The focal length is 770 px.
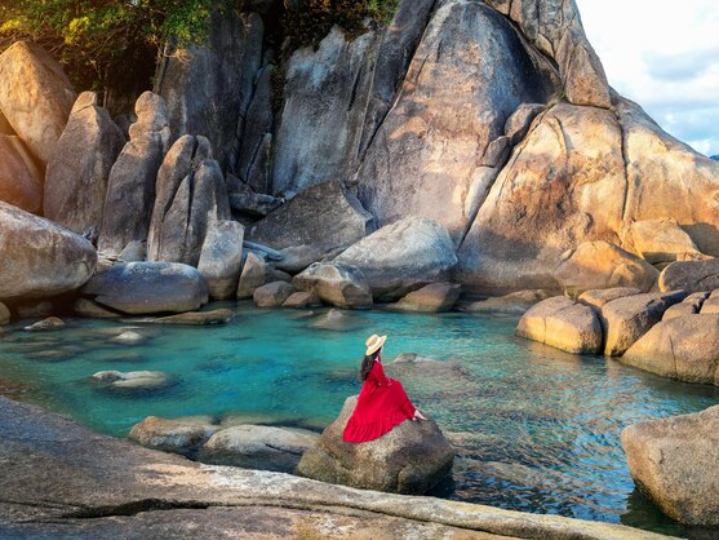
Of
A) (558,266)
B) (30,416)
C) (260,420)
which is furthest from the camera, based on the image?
(558,266)

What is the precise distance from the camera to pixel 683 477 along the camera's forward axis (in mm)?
7538

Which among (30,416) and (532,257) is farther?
(532,257)

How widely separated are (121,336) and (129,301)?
8.45ft

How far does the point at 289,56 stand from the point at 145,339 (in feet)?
58.0

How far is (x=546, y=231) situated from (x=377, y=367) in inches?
621

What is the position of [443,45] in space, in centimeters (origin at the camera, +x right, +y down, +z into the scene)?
(296, -788, 2697)

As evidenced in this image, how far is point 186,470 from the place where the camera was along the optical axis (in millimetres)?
7241

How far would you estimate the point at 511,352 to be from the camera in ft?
49.8

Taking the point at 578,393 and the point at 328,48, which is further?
the point at 328,48

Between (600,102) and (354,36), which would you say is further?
(354,36)

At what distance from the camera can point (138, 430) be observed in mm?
9746

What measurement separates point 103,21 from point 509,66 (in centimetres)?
1356

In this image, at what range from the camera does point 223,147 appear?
2855 centimetres

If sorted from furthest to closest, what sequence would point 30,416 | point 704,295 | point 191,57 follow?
1. point 191,57
2. point 704,295
3. point 30,416

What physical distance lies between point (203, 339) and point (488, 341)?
610 centimetres

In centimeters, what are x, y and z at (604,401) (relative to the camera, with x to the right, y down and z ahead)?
(381, 203, 1185)

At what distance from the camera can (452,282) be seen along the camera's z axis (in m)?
22.3

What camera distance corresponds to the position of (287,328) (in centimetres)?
1766

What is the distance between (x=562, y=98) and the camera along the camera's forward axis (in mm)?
25151

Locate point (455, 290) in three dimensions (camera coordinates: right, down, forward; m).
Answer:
(2.51, 0.53, 20.15)

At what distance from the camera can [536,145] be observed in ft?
78.6

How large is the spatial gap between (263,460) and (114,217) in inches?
652
